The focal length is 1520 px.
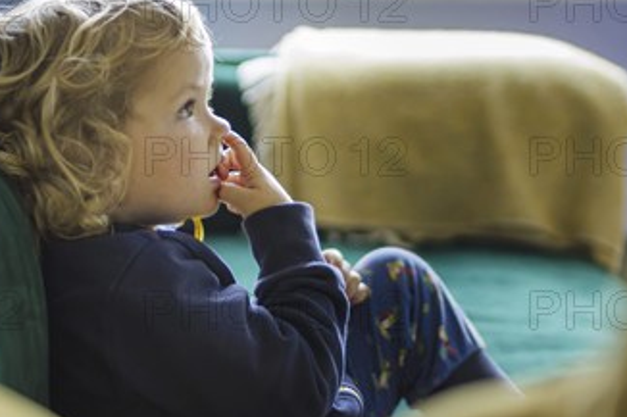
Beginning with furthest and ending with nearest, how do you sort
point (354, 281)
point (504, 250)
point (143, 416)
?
1. point (504, 250)
2. point (354, 281)
3. point (143, 416)

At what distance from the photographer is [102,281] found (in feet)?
4.32

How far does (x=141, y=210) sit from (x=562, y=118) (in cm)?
152

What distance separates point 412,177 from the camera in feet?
9.03

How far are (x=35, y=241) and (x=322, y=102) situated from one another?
1431 mm

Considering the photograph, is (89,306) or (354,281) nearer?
(89,306)

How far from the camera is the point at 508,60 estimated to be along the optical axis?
9.35 ft

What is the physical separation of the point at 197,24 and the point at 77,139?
0.57 ft

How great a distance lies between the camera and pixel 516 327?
2118 millimetres

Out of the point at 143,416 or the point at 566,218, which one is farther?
the point at 566,218

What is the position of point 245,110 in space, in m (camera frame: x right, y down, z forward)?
(-0.12, -0.18, 2.76)

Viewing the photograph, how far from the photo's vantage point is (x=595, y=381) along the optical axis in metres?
0.58

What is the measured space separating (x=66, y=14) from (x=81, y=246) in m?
0.23

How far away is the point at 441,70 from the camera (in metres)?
2.82

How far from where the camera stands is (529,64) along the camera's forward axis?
2845 millimetres

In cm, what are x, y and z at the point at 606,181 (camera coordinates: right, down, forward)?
(55, -5, 282)

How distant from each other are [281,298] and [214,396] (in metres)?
0.13

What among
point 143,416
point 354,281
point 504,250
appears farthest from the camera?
point 504,250

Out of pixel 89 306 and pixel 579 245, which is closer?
pixel 89 306

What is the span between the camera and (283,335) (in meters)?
1.30

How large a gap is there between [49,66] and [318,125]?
138 cm

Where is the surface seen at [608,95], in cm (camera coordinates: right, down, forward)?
(55, -21, 283)

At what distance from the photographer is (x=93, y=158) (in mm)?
1384
